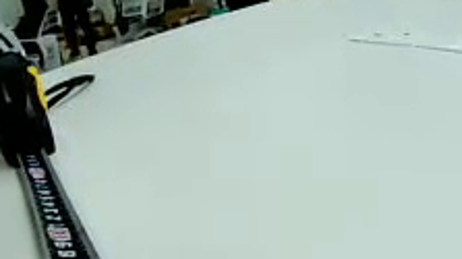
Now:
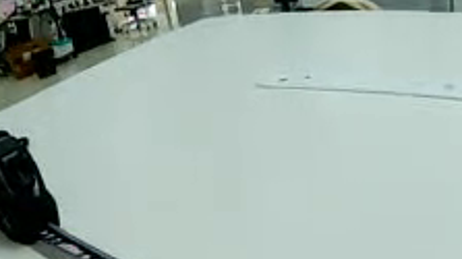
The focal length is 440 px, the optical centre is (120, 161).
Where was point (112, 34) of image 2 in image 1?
hidden
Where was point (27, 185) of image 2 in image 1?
[17, 106]
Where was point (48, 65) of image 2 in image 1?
hidden
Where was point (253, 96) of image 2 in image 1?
[339, 49]
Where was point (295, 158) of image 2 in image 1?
[344, 112]
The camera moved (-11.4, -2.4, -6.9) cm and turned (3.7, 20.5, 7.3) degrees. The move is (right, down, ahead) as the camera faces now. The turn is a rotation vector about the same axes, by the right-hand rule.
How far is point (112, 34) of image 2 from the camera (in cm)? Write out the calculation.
Match in image 1: hidden, so can't triangulate
Depth ≈ 487.8 cm
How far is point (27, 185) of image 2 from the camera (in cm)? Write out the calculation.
Match in image 1: (17, 106)
Lens distortion: small
With the camera's turn undone = (17, 106) rotated by (-3.7, -20.5, -7.3) degrees = (-177, 155)
Parallax in x = -177 - 27 = -204 px
Pixels from centre = -177 - 120 = -297 px
Depth = (focal length · move right - pixels from centre · move ahead) / parallax = (440 · (-11.4) - (-297) · (-6.9)) / (-204) = (-5016 - 2049.3) / (-204) = -7065.3 / (-204) = 34.6 cm
